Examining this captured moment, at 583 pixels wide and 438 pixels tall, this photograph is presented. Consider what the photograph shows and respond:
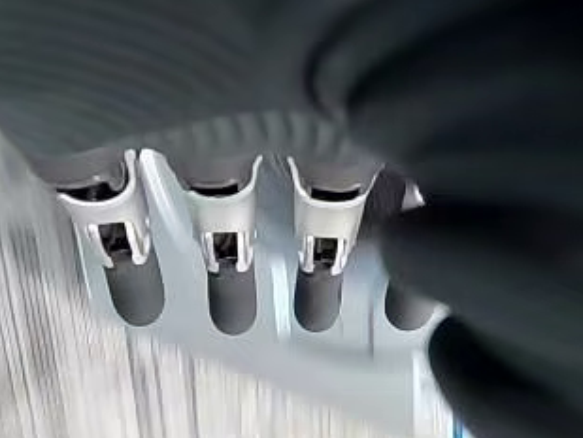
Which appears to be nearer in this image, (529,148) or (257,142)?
(529,148)

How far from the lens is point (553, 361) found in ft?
0.221

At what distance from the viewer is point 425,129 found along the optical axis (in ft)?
0.216

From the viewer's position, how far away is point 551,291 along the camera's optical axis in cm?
6.3

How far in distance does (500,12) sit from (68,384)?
0.793 metres

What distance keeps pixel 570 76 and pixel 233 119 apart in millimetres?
46

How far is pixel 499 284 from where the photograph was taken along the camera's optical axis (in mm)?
68

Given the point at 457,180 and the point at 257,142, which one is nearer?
the point at 457,180

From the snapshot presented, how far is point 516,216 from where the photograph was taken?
6.4 centimetres

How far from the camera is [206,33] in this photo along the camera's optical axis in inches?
2.83

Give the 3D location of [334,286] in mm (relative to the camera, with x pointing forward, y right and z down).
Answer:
(176, 13, 20)

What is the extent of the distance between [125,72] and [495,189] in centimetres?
4.9

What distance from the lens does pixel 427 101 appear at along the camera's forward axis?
0.209 ft

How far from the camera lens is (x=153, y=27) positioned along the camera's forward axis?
7.3 cm

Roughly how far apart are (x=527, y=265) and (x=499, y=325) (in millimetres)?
11

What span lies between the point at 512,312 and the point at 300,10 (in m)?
0.041

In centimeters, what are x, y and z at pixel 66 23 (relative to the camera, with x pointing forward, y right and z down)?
(7.6, -2.7, -2.3)

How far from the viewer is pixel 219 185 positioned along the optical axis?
5.92 inches

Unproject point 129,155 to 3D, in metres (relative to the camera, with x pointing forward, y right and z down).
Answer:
(0.135, -0.035, -0.013)

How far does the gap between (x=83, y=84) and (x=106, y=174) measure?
0.057m
